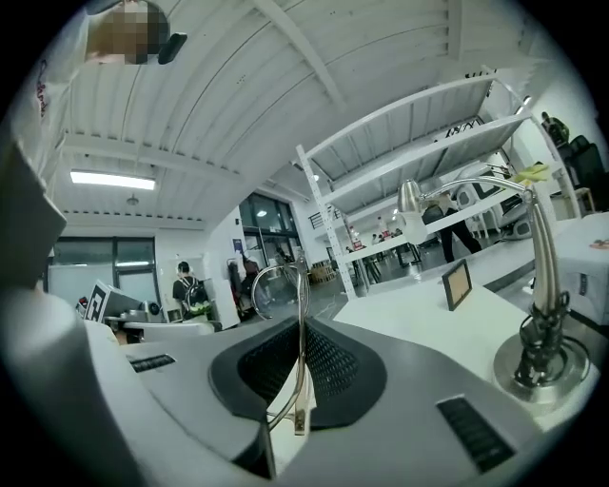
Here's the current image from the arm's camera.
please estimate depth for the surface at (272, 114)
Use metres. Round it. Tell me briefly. Roughly 1.4 meters.
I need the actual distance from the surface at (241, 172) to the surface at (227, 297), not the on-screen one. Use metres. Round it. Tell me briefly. I get 2.5 meters.
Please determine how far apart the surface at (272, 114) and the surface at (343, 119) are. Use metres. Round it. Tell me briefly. My estimate is 0.9 meters.
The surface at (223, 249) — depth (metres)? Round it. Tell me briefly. Approximately 3.5 meters.
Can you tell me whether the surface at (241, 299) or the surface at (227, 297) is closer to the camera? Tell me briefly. the surface at (227, 297)
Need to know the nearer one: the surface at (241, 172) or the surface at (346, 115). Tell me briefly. The surface at (346, 115).
